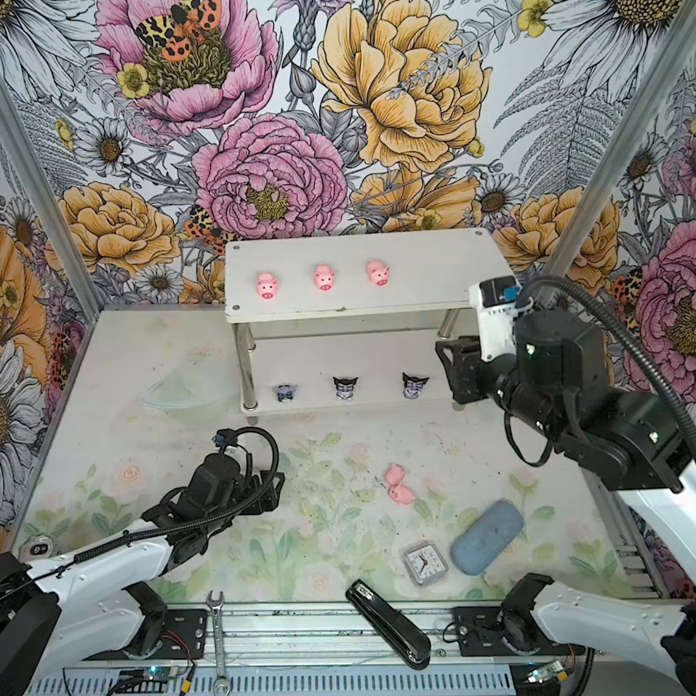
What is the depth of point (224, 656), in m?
0.735
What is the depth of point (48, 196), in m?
0.986
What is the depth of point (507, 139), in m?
0.942
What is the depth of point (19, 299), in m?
0.933
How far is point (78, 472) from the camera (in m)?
0.930
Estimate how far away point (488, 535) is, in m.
0.831
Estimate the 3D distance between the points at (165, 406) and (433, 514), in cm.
60.4
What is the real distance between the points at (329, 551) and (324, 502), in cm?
9.2
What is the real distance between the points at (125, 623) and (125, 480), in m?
0.338
